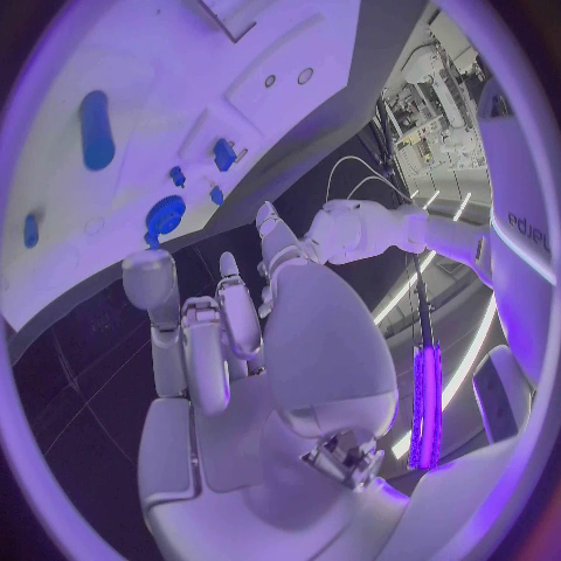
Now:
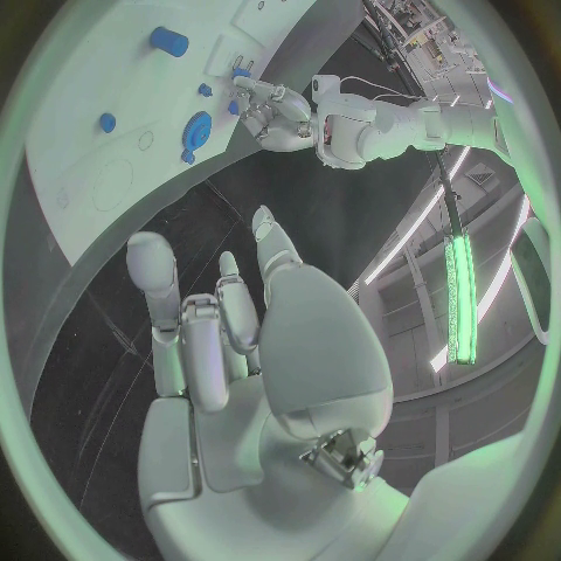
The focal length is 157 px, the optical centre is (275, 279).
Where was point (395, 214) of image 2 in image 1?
[367, 307]
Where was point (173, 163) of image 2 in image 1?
[132, 243]
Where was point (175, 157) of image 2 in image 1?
[136, 238]
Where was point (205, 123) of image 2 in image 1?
[176, 209]
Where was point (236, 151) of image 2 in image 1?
[216, 227]
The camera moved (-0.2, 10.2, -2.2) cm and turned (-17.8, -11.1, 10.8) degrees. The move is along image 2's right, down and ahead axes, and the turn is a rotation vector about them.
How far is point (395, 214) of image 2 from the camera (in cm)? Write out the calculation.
Same point in image 1: (367, 307)
Lens distortion: too large to triangulate
Depth ≈ 100.9 cm
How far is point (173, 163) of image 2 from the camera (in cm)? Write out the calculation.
Same point in image 1: (132, 243)
Lens distortion: too large to triangulate
Depth ≈ 21.4 cm
